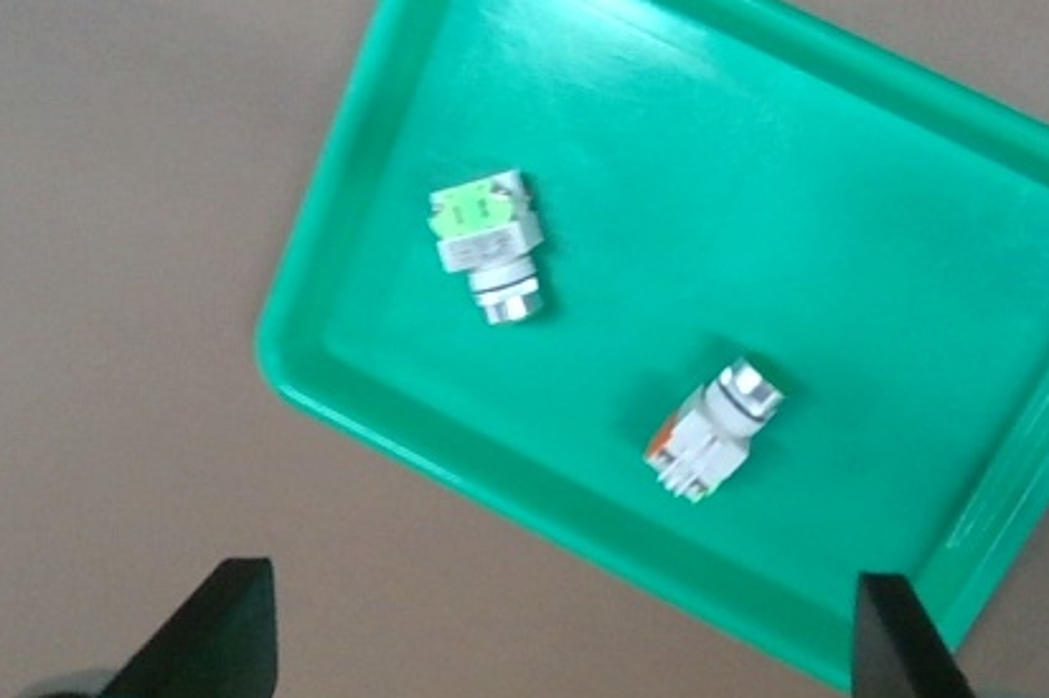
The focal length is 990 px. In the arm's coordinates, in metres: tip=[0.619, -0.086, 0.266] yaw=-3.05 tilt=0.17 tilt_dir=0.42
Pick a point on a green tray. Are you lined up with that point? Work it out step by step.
Green tray: at (951, 275)
Spot straight below the gripper: (705, 306)
Gap right in the image ≈ 0.103 m
Gap up in the image ≈ 0.015 m
Image right, in the arm's axes = (cos(yaw), sin(yaw)) = (cos(-3.05), sin(-3.05)) = (-0.996, -0.091)
Image up, in the arm's axes = (-sin(yaw), cos(yaw)) = (0.091, -0.996)
Move = gap right * image right + gap up * image up = 0.103 * (-0.996, -0.091) + 0.015 * (0.091, -0.996) = (-0.101, -0.024) m
New position = tip + move = (0.619, -0.086) + (-0.101, -0.024) = (0.518, -0.110) m
Length of the move = sqrt((-0.101)^2 + (-0.024)^2) = 0.104 m
Lined up (within 0.02 m)? 0.104 >= 0.02, so no
